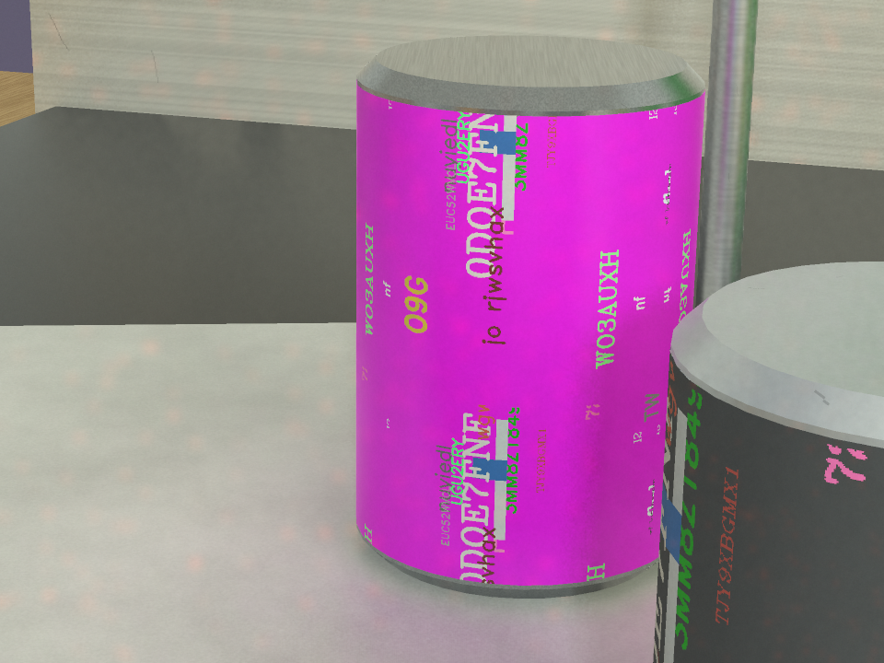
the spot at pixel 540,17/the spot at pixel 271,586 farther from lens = spot at pixel 540,17
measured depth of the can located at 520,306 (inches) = 15.0
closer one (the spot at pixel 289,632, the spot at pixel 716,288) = spot at pixel 289,632
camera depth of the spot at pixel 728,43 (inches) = 22.4
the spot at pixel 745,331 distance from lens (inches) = 10.0
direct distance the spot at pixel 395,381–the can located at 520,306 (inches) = 1.4
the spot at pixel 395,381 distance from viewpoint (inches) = 15.7
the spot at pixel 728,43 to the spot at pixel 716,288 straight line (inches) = 3.0
